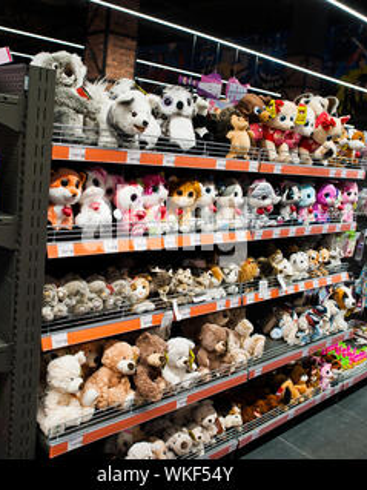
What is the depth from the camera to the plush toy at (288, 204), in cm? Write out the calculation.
Edges: (289, 180), (287, 222)
Real size across the line of sight ≈ 27.9 cm
Size in pixels = √((289 − 287)² + (222 − 180)²) = 42 px
Focal length ≈ 460 px
Depth = focal length × real size / size in pixels = 460 × 27.9 / 42 = 305.6 cm
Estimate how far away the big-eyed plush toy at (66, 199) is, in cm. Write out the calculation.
Edges: (70, 169), (55, 230)
Real size across the line of sight ≈ 26.2 cm
Size in pixels = √((70 − 55)² + (230 − 169)²) = 63 px
Depth = focal length × real size / size in pixels = 460 × 26.2 / 63 = 191.3 cm
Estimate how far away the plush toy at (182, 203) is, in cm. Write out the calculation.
Edges: (189, 180), (179, 232)
Real size across the line of sight ≈ 28.4 cm
Size in pixels = √((189 − 179)² + (232 − 180)²) = 53 px
Depth = focal length × real size / size in pixels = 460 × 28.4 / 53 = 246.5 cm
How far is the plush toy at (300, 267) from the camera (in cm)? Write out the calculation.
Edges: (299, 251), (299, 280)
Real size across the line of sight ≈ 19.8 cm
Size in pixels = 280 − 251 = 29 px
Depth = focal length × real size / size in pixels = 460 × 19.8 / 29 = 314.1 cm
